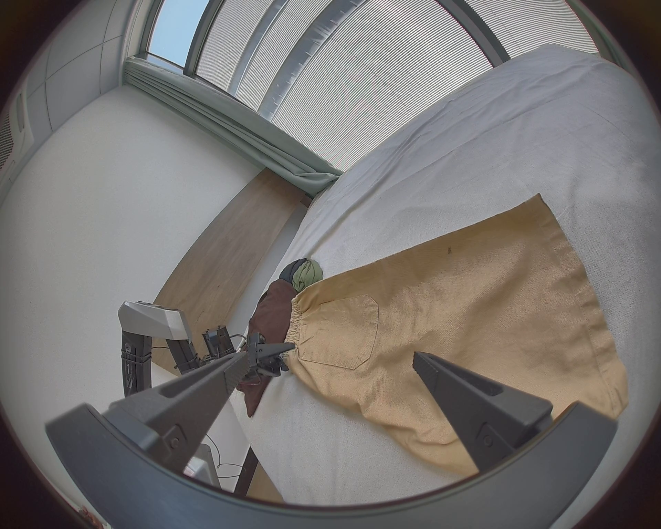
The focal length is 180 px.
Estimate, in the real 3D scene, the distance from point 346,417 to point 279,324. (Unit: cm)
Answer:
Around 33.2cm.
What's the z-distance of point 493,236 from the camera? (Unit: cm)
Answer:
Around 16.4cm.
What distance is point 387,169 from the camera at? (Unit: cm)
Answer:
Around 58.9cm.
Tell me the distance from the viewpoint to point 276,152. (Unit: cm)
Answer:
Around 111.3cm.
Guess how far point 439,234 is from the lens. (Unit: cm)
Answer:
Around 26.1cm.
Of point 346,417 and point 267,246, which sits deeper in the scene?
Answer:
Point 267,246.
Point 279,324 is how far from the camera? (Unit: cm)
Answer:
Around 48.9cm.
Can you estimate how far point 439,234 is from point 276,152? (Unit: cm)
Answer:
Around 126.3cm.
